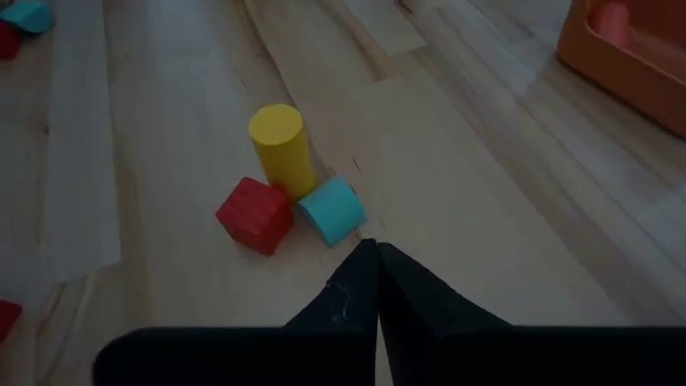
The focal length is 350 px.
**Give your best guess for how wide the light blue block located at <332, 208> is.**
31mm

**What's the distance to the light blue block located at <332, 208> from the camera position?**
208mm

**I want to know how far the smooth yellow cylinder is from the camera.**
183mm

